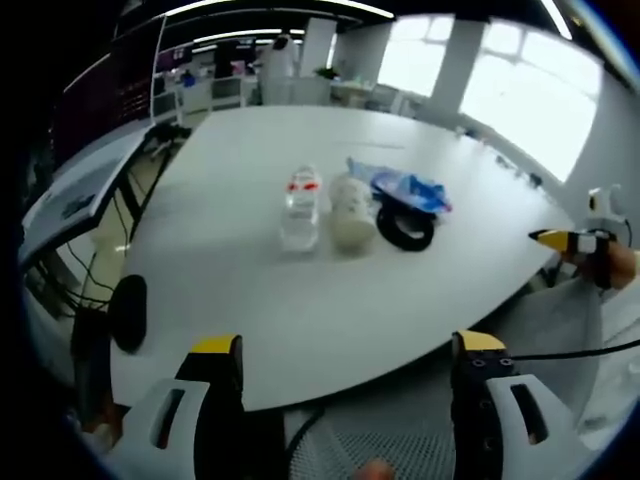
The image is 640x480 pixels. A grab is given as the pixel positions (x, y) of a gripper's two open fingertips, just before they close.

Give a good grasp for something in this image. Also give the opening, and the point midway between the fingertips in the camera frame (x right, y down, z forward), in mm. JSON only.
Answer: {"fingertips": [[326, 206], [376, 211]], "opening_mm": 73, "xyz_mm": [15, -53, 299]}

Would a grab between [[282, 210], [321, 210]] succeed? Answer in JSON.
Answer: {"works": true}

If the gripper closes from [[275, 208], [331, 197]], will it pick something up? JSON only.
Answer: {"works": false, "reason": "blocked"}

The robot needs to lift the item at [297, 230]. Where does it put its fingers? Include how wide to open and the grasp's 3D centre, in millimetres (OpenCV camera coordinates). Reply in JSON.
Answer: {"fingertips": [[280, 207], [324, 210]], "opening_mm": 63, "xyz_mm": [-56, -53, 299]}

